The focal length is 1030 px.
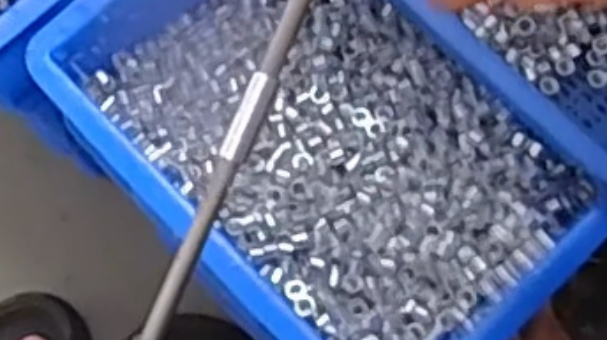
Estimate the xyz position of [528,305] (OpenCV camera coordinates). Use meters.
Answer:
(0.121, 0.073, 0.557)

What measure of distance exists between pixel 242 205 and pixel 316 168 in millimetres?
55

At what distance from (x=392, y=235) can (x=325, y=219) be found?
42mm

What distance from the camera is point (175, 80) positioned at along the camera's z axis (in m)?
0.664

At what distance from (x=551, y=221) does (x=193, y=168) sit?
0.222m

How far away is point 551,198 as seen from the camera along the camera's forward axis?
0.626 meters

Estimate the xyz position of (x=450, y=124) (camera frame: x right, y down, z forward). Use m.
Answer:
(0.094, -0.029, 0.653)

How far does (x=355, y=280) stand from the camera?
0.623m

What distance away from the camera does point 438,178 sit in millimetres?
644

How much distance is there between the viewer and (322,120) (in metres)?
0.673

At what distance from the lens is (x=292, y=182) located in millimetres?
649

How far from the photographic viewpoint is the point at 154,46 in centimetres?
66.8

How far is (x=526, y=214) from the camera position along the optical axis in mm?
618

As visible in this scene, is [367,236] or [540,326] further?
[540,326]

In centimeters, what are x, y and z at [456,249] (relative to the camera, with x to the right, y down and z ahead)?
(9.3, 4.8, 63.1)

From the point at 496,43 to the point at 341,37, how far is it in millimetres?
102

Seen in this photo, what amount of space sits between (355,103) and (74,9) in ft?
0.635

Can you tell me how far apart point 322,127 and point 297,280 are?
0.109 metres

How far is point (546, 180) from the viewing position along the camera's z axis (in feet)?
2.064
